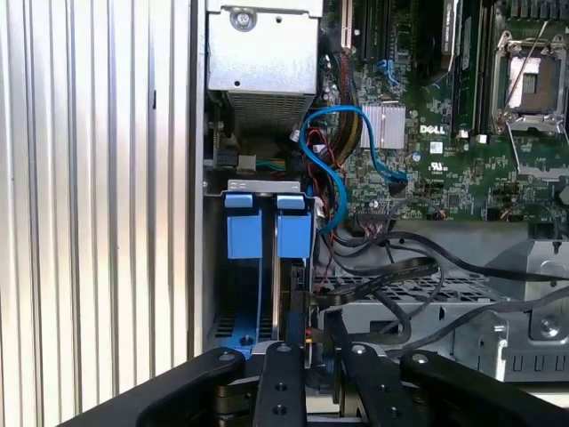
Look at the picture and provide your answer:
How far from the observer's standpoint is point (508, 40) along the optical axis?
0.354 metres

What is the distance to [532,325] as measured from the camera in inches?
11.59

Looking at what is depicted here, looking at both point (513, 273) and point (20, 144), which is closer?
point (513, 273)

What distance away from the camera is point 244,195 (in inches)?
8.46

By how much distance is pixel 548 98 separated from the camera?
0.361 metres

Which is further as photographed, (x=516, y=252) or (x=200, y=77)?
(x=516, y=252)

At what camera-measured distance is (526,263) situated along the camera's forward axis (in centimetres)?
28.9

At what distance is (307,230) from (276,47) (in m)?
0.108

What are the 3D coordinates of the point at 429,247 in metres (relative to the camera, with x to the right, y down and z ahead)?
(0.157, 0.032, 0.377)

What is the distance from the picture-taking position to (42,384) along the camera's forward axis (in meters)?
0.364

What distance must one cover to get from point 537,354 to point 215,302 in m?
0.277

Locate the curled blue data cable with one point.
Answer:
(330, 168)

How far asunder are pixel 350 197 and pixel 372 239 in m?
0.048

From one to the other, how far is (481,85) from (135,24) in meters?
0.347

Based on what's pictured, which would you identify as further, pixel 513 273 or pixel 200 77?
pixel 513 273

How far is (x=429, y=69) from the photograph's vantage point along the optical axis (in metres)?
0.304

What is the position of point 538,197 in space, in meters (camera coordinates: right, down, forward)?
(0.271, -0.022, 0.371)

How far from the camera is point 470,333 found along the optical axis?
0.882ft
